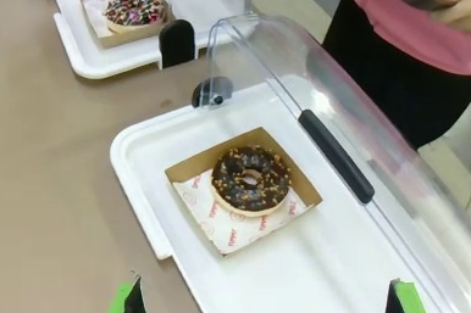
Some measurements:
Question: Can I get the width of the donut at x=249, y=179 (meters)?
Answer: ~0.093 m

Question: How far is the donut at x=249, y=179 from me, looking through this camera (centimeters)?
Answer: ~52.3 cm

